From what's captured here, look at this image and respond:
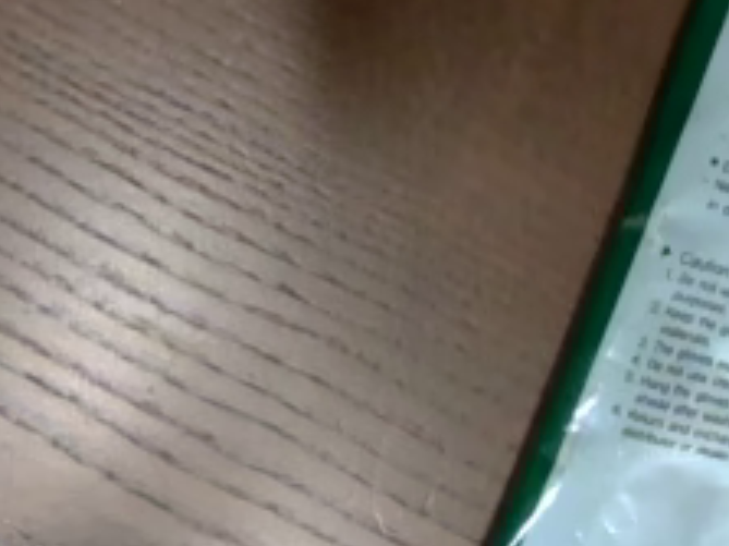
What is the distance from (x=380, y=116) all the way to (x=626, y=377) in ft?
0.222

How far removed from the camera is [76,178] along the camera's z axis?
202mm

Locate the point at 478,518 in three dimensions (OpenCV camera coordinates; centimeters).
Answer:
(2.4, 5.0, 22.3)

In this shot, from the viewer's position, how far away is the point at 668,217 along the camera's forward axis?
0.629ft

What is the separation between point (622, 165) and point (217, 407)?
92mm

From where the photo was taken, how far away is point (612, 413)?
0.204 metres

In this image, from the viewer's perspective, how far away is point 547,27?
7.52 inches

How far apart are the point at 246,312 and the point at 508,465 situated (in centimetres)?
6.1

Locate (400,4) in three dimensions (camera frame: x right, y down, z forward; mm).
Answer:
(7, -49, 190)

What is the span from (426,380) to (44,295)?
0.075 meters

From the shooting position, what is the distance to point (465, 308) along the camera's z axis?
0.208 m

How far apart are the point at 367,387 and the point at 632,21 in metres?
0.087

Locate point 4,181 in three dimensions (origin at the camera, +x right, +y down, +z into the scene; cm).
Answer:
(-6.7, -1.8, 20.3)

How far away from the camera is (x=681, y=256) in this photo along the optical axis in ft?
0.635

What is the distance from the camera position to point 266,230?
0.205 meters

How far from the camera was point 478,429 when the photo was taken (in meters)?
0.217

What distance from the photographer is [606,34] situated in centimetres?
19.1
